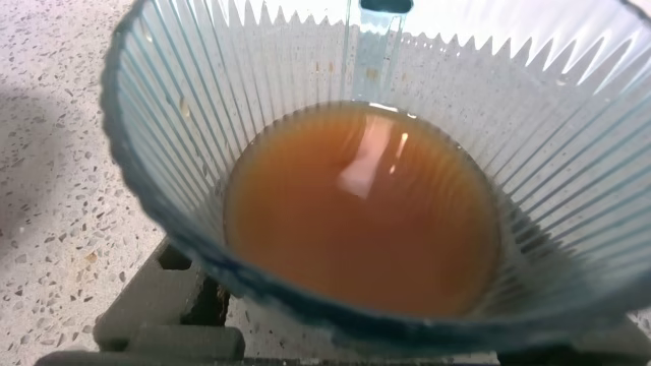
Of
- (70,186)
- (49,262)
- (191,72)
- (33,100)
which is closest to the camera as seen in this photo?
(191,72)

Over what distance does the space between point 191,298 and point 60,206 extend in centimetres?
12.0

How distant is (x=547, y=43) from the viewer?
122 millimetres

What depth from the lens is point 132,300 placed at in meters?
0.07

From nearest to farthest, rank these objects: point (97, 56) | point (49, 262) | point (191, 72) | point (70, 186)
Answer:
point (191, 72) → point (49, 262) → point (70, 186) → point (97, 56)

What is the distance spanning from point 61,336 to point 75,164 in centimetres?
8.3

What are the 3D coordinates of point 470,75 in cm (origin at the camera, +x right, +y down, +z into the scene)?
(6.4, -4.9, 14.4)

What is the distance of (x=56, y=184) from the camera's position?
155 mm

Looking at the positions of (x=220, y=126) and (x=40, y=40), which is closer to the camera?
(x=220, y=126)

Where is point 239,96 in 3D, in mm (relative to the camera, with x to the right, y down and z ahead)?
(-34, -37, 135)

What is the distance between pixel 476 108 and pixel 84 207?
18.3 centimetres

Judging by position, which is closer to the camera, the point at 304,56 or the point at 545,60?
the point at 545,60

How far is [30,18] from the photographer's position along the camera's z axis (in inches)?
8.91

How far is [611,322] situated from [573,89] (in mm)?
86

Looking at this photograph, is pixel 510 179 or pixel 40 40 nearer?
pixel 510 179

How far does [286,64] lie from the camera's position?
14.6 centimetres

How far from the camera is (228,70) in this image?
127mm

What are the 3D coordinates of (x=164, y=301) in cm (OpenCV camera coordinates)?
(-3.4, 2.5, 7.1)

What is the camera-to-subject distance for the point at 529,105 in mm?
130

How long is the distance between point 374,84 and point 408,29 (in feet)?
0.09

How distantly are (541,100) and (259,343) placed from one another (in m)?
0.14

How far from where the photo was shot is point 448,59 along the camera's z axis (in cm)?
14.6

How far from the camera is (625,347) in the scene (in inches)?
2.49
